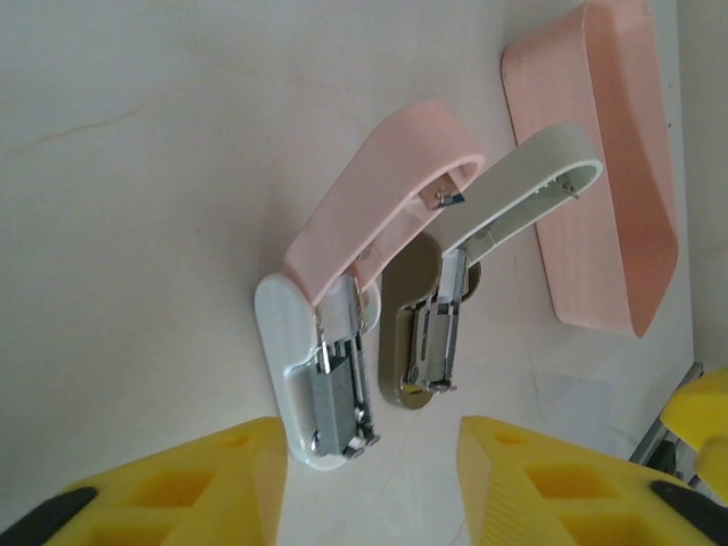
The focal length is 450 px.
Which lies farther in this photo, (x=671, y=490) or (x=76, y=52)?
(x=76, y=52)

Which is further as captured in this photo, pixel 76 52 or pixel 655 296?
pixel 655 296

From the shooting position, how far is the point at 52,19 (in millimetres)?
97

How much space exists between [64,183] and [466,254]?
0.410 ft

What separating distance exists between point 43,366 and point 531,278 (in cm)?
22.8

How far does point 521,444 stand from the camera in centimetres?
7.6

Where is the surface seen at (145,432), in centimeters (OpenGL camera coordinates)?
(-5.4, -4.0, -10.9)

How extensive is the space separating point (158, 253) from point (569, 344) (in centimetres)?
26.0

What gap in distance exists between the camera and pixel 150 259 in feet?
0.363

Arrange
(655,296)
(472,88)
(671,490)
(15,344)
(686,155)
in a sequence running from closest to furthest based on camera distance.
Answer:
(671,490), (15,344), (472,88), (655,296), (686,155)

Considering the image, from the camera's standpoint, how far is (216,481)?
66mm

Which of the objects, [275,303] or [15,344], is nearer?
[15,344]

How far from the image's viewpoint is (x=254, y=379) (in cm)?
13.0

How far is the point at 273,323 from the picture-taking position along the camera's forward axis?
0.121m

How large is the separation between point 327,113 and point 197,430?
10.6 centimetres

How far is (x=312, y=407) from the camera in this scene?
130 millimetres

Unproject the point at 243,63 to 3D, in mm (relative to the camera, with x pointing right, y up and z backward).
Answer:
(-35, 61, -129)

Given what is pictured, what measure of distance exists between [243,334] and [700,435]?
0.577ft

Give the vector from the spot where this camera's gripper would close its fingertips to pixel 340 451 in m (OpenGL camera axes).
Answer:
(-0.008, -0.017, -0.036)

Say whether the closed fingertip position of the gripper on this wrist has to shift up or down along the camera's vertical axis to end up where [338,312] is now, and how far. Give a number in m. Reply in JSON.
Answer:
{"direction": "up", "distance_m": 0.024}

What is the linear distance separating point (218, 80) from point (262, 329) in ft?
0.232

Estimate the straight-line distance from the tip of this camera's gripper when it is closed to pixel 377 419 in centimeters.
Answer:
7.4

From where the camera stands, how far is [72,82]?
0.100m

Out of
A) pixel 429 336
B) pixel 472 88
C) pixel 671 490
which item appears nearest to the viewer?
pixel 671 490

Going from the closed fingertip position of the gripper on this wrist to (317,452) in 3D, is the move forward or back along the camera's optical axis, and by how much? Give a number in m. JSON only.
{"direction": "forward", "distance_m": 0.039}

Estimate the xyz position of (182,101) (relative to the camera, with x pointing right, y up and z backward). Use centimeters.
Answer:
(-4.8, 4.5, -11.7)

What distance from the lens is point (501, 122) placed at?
23.2cm
